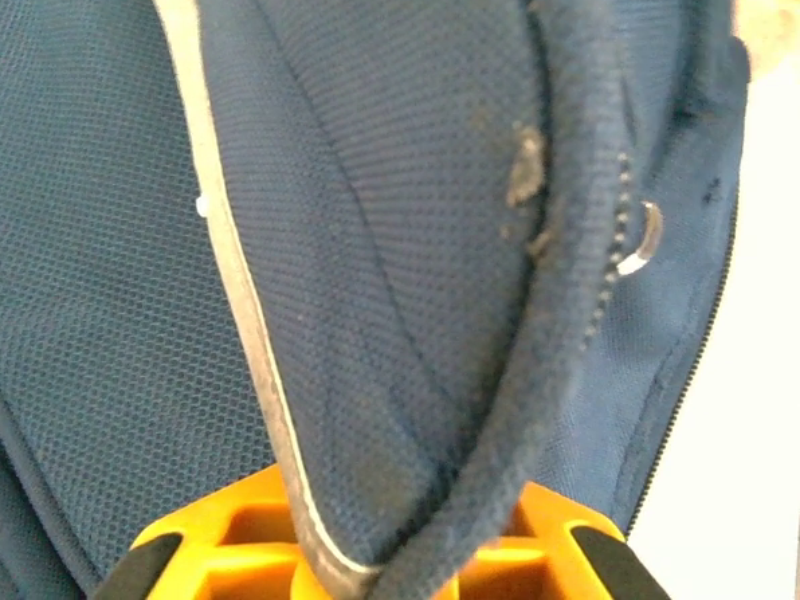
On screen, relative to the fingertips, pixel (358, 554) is lower.
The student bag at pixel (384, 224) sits 5 cm from the gripper's fingertips.
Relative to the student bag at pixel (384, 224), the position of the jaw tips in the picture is lower.
